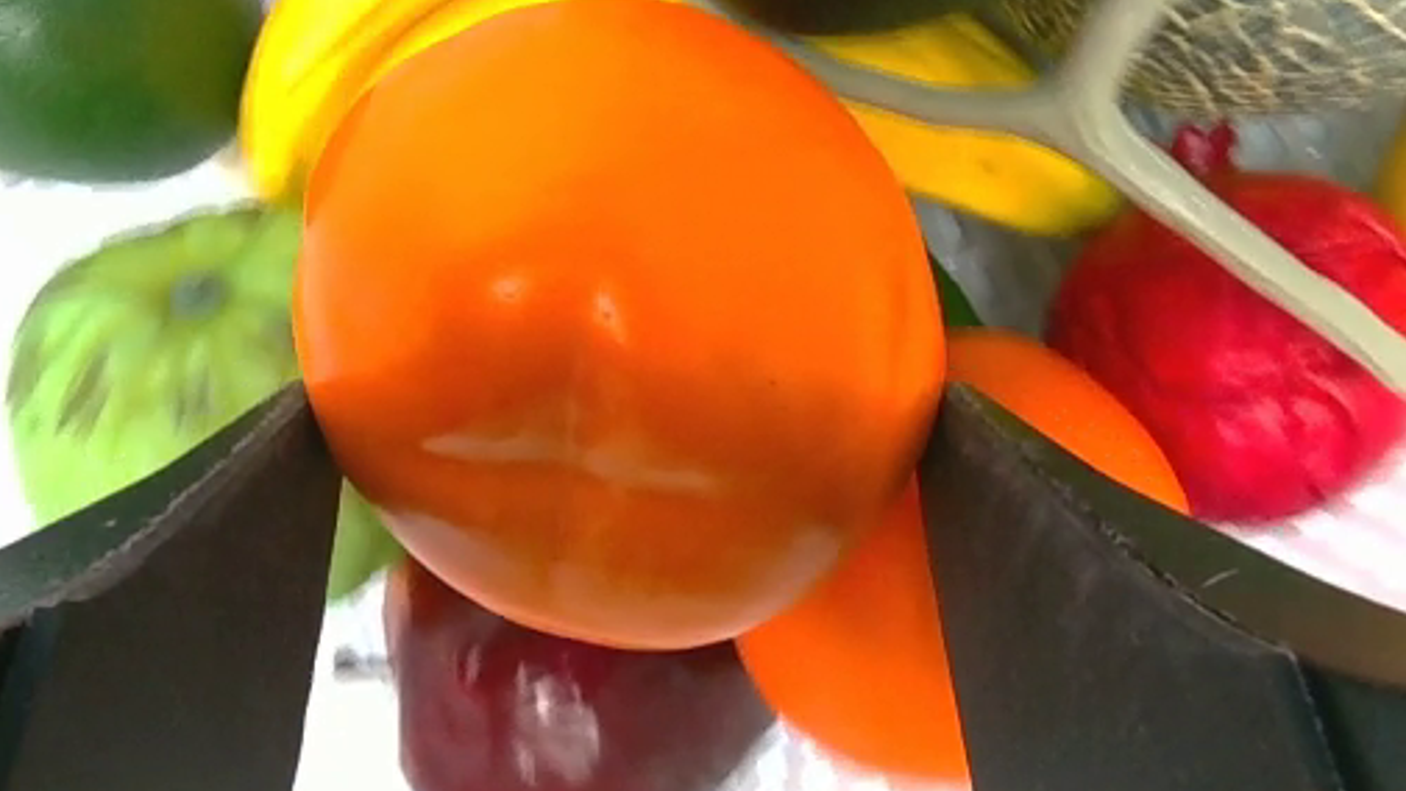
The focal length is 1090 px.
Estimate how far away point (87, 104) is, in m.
0.184
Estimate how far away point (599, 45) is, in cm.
11.9
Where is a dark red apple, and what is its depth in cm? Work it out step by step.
Position in the image: (538, 736)
Opposite edges: (396, 686), (730, 774)
Size in pixels = √((730 − 396)² + (774 − 686)²) = 345 px
Real size ≈ 6.4 cm
Distance = focal length × real size ÷ size in pixels = 1090 × 6.4 ÷ 345 = 20.2 cm
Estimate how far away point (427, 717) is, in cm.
19.9
